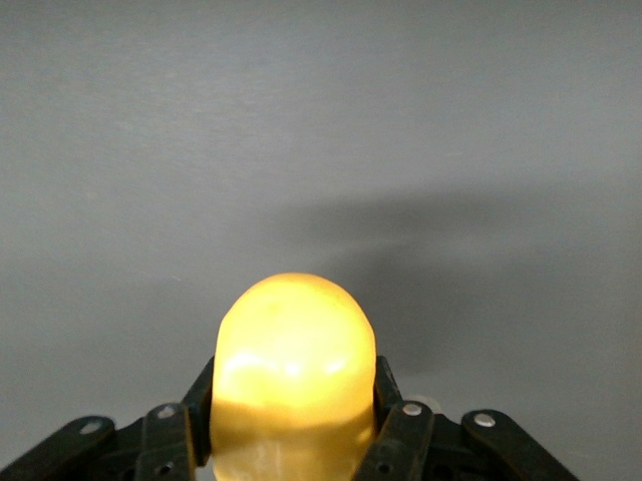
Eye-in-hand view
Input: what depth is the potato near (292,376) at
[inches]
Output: 4.6 inches, roughly.
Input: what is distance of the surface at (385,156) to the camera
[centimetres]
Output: Roughly 24.7 centimetres from the viewpoint.
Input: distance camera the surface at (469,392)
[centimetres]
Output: About 28.3 centimetres.
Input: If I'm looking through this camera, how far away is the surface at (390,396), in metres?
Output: It's 0.126 metres away.
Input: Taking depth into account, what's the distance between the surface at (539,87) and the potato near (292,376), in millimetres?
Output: They're about 234 millimetres apart.
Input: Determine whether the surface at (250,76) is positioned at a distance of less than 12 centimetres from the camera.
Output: nope
